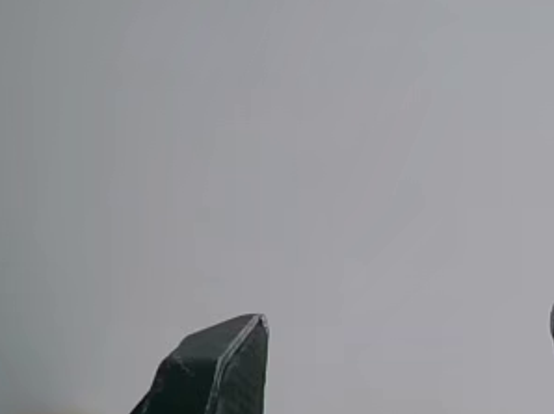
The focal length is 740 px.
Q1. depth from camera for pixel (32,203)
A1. 884mm, roughly.

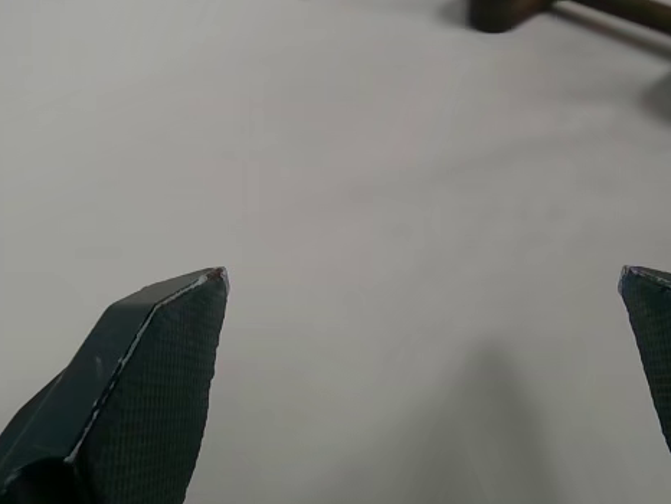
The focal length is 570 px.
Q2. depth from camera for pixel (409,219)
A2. 158mm, roughly.

